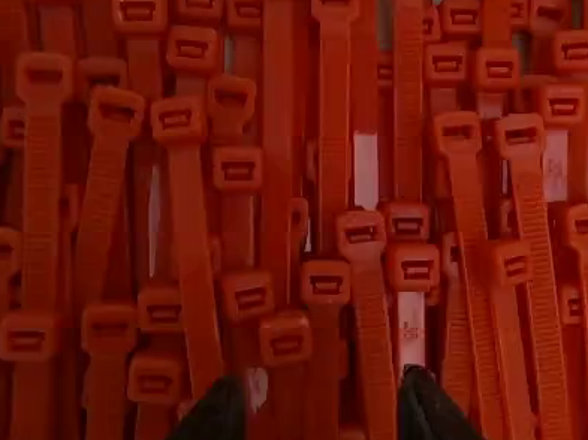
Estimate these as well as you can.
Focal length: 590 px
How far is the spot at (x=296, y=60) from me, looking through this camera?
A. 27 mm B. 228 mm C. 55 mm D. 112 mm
D
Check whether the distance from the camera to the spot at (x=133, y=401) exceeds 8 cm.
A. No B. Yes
B
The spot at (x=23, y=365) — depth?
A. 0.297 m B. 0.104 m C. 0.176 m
B
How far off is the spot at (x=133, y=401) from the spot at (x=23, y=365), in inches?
0.8 in
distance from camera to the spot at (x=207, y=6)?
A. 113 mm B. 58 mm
A
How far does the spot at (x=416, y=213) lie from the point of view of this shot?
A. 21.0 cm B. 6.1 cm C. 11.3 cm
C
